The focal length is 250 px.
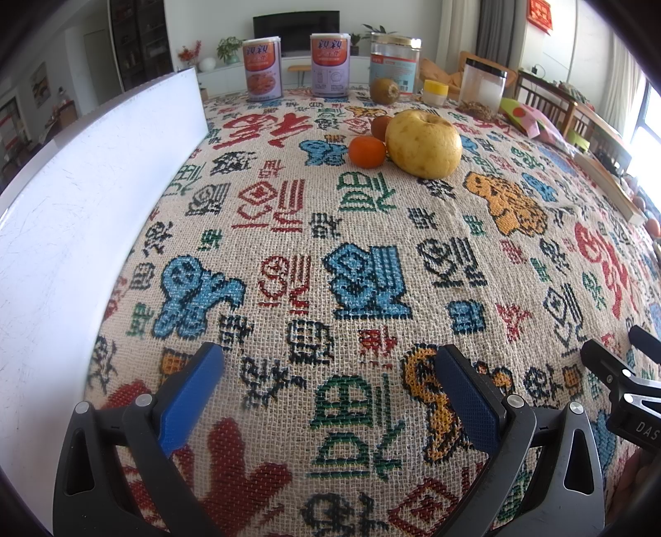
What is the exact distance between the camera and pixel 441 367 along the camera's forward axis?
0.324ft

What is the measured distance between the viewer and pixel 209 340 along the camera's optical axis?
115mm

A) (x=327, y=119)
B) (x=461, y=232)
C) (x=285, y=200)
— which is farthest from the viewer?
(x=327, y=119)

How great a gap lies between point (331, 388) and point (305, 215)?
113 millimetres

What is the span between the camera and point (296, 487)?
0.076 m

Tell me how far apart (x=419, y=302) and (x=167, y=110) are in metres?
0.270

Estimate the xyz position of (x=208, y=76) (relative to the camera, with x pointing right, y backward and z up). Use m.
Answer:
(-1.255, -1.871, 2.083)

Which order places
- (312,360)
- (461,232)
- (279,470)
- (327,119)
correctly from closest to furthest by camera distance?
1. (279,470)
2. (312,360)
3. (461,232)
4. (327,119)

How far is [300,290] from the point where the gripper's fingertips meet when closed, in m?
0.030

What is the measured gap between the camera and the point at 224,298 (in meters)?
0.130

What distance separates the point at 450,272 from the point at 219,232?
150mm

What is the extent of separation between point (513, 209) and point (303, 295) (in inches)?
7.75

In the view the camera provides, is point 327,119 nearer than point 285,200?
No

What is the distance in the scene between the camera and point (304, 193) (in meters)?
0.184

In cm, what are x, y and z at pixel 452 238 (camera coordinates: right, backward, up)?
(8.4, -15.6, 2.3)

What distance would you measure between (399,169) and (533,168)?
0.234 m

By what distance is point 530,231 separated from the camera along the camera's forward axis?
0.166 metres

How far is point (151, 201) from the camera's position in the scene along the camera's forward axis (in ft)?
0.578

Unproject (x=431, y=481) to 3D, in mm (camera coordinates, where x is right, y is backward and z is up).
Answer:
(45, -75, -89)

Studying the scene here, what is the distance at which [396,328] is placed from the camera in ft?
0.394

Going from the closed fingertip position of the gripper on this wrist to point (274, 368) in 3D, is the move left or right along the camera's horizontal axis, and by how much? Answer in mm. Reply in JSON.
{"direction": "left", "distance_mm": 24}

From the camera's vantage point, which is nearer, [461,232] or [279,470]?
[279,470]

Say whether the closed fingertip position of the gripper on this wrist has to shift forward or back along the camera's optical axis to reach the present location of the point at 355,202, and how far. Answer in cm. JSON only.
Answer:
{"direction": "forward", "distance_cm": 4.7}

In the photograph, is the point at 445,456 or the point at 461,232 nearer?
the point at 445,456

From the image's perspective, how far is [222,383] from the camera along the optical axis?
0.103 m

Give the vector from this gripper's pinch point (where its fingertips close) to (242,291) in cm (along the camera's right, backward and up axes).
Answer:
(-4.6, -0.3, 2.5)

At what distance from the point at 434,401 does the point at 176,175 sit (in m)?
0.282
